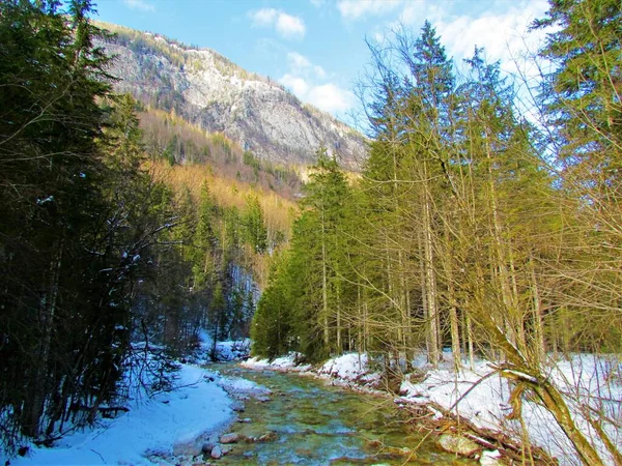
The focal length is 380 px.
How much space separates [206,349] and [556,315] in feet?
130

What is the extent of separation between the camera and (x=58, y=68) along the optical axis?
5.27m

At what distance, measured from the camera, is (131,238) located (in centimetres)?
856

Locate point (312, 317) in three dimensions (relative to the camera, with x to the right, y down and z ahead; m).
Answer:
(0.09, 5.09, 23.17)

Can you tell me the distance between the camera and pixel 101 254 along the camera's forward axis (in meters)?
8.09

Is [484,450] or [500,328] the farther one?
[484,450]

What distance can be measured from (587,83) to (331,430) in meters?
9.57

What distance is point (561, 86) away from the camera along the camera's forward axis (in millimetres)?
3223

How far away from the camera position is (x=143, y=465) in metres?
6.78

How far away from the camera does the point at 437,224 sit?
3508 mm

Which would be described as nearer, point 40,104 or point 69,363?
point 40,104

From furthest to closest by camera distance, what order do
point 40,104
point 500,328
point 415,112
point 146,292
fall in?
point 146,292, point 40,104, point 415,112, point 500,328

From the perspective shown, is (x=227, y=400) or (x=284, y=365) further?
(x=284, y=365)

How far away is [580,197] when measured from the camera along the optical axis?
121 inches

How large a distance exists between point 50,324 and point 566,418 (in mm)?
7264

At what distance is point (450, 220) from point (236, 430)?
9.24 meters

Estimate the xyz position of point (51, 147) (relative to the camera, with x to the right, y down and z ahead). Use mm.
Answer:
(-4197, -1382, 6215)

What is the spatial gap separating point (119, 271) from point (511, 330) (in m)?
7.79

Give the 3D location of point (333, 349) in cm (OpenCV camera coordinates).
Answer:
(145, 757, 2495)

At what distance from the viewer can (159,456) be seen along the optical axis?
7.70m

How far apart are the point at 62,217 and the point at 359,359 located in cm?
1533

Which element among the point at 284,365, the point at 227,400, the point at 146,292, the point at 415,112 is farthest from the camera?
the point at 284,365

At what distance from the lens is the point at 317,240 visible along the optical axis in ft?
80.1
